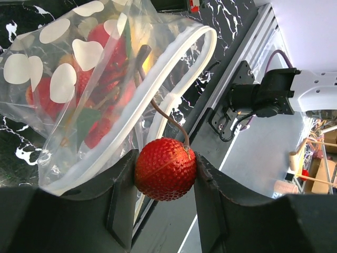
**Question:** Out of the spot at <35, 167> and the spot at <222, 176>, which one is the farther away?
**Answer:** The spot at <35, 167>

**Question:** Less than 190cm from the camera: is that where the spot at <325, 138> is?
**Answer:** Nope

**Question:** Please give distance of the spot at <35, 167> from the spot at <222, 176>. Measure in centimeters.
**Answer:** 26.0cm

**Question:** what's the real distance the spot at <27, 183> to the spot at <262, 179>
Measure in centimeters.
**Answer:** 62.7cm

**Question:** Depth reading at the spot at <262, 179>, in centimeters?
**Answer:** 65.3cm

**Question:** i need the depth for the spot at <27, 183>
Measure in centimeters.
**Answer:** 25.7cm

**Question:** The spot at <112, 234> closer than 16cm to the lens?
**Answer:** Yep

